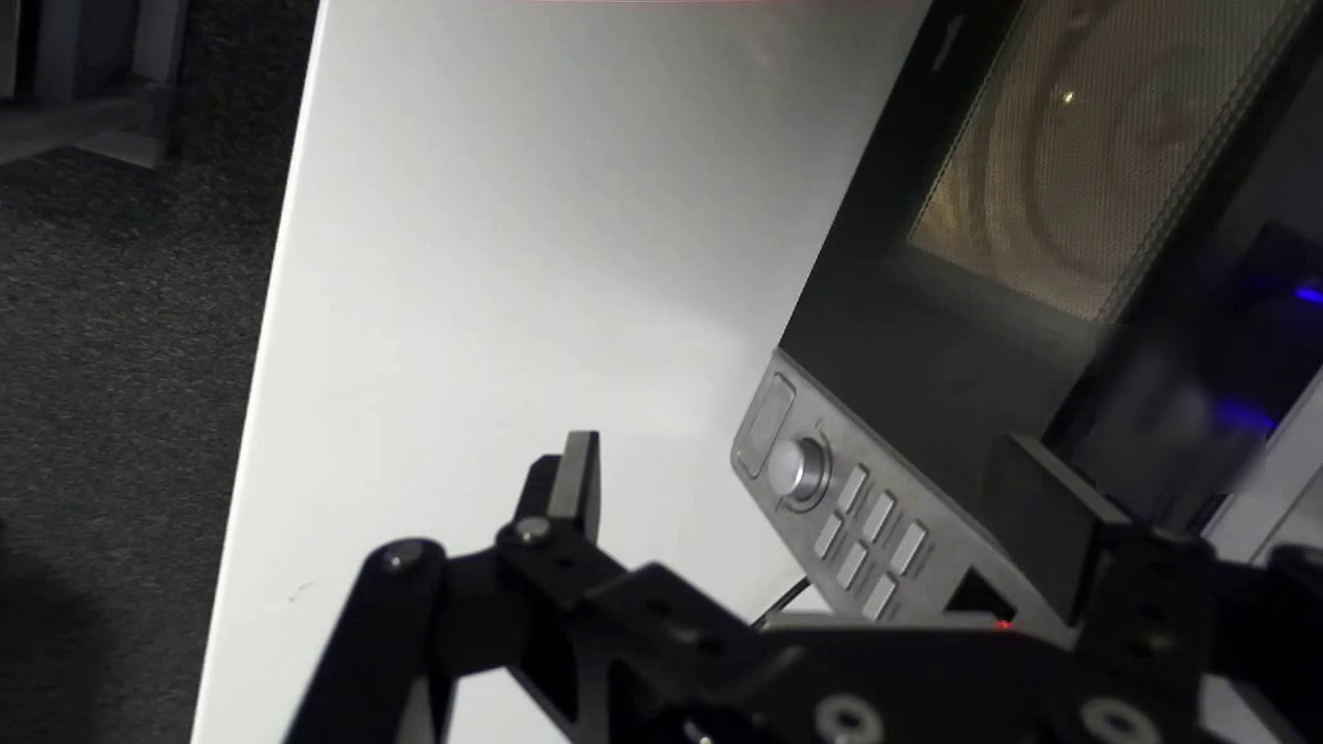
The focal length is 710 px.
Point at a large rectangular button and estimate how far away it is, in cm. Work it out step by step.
Location: (916, 533)
Edge pixels: (894, 570), (921, 525)
Apparent size = sqrt((921 - 894)**2 + (570 - 525)**2) = 52 px
Real size ~ 2.3 cm
Distance from the camera = focal length * real size / apparent size = 710 * 2.3 / 52 = 31.4 cm
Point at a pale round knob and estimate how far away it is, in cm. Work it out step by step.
Location: (797, 461)
Edge pixels: (789, 497), (804, 438)
Apparent size = sqrt((804 - 789)**2 + (497 - 438)**2) = 61 px
Real size ~ 3.1 cm
Distance from the camera = focal length * real size / apparent size = 710 * 3.1 / 61 = 36.1 cm
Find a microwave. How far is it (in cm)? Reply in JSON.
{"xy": [1045, 365], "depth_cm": 25.9}
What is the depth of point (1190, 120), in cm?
23.2
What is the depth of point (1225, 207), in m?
0.22
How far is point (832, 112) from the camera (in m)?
0.38
